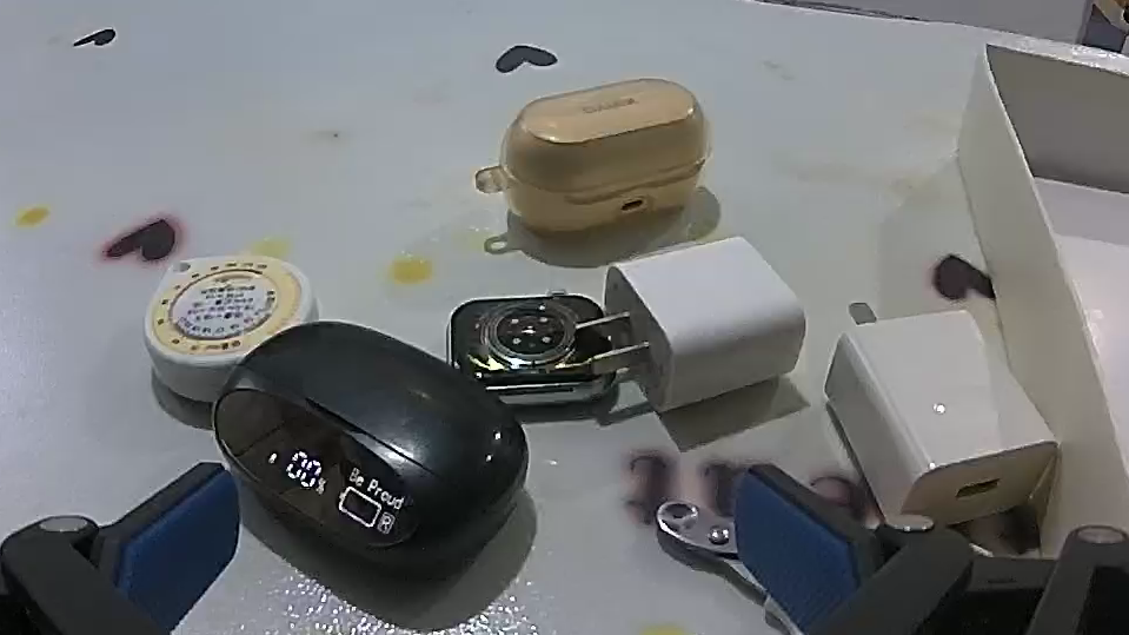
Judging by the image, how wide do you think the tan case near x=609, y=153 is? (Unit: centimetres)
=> 4.4cm.
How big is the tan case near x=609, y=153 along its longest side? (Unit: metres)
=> 0.079m.
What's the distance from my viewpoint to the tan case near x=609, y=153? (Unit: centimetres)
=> 27.0cm.
